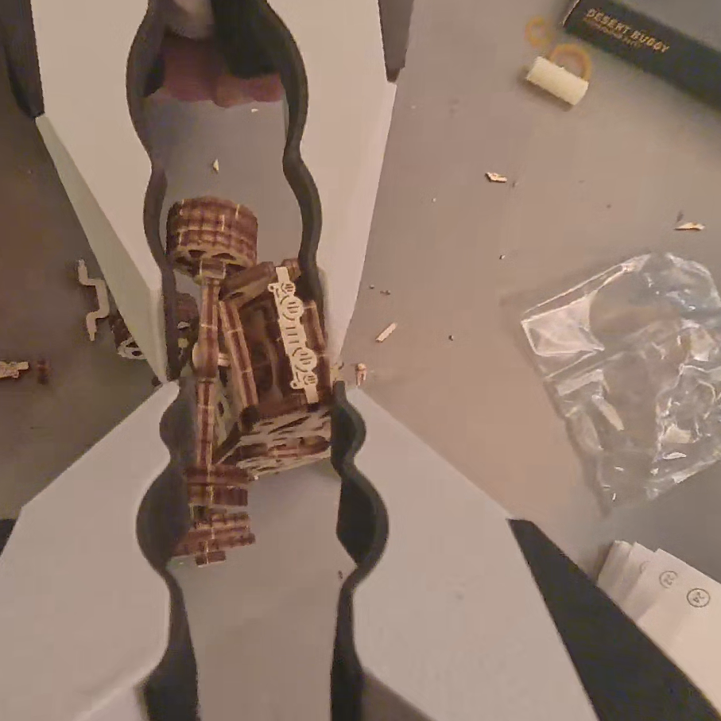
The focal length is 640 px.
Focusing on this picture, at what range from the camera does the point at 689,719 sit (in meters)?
0.068

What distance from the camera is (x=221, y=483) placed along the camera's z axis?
15.5 centimetres

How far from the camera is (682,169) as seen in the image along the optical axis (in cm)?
32.9

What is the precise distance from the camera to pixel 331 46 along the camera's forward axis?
150 millimetres

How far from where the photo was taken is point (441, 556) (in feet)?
0.285

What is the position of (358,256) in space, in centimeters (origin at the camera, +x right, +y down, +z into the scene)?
(-0.3, -2.3, 15.9)

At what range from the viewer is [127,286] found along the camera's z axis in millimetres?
145

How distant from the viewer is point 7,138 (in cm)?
25.1

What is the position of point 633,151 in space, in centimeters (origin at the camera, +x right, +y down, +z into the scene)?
(11.6, -8.9, 32.5)

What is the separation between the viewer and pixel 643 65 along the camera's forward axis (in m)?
0.336

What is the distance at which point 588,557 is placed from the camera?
0.863 feet

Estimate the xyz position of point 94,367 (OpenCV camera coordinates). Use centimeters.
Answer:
(-10.3, 0.4, 23.4)
